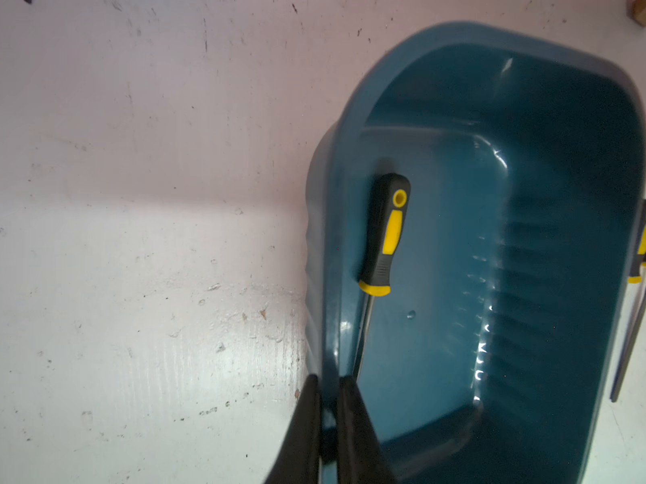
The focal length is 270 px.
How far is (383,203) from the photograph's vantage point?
6.11 inches

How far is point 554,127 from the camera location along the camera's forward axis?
150 mm

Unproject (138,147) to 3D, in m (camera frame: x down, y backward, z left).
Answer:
(-0.048, -0.149, 0.101)

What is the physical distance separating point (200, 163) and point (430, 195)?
0.140 meters

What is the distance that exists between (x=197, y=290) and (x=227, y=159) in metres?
0.076

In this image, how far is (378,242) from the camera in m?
0.160

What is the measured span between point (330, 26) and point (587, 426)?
26.3cm

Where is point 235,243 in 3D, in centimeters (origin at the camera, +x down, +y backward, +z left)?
(0.0, -16.5, 5.3)

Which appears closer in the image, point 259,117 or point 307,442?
point 307,442

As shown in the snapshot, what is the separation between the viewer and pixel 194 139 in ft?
0.499

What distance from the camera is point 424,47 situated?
3.23 inches

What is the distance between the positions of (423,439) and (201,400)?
0.537 ft

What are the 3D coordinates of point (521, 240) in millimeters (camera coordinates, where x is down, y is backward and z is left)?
(-1, -184, -136)

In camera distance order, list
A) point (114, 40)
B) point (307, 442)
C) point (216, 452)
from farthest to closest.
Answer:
point (216, 452)
point (114, 40)
point (307, 442)

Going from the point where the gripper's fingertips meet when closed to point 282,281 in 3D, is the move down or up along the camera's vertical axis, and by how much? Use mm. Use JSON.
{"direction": "up", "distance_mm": 26}

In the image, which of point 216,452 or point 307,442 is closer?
point 307,442

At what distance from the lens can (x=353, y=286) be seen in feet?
0.563

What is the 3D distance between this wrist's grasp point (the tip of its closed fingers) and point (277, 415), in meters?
0.119

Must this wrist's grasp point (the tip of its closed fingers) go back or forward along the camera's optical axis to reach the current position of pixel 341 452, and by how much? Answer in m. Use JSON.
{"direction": "back", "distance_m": 0.028}

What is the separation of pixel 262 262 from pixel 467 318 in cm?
15.3

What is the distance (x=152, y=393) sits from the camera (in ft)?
0.571

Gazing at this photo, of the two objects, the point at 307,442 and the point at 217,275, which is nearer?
the point at 307,442

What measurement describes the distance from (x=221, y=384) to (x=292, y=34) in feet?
0.674

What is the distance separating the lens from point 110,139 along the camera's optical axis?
0.146 m

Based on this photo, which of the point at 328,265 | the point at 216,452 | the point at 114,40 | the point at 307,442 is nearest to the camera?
the point at 307,442

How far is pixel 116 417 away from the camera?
0.569ft

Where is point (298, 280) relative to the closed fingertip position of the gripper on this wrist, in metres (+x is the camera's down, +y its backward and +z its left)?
(-0.026, -0.079, 0.017)
